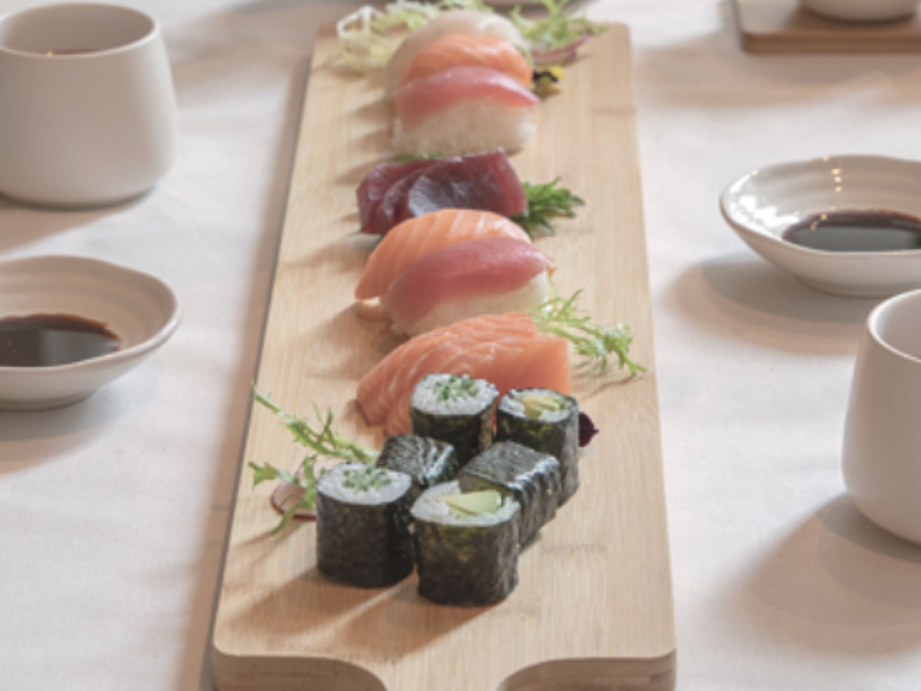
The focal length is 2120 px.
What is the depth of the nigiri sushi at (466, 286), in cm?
101.0
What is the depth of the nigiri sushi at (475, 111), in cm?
121.7
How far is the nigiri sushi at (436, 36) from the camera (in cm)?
127.7
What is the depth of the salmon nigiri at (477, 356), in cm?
94.9
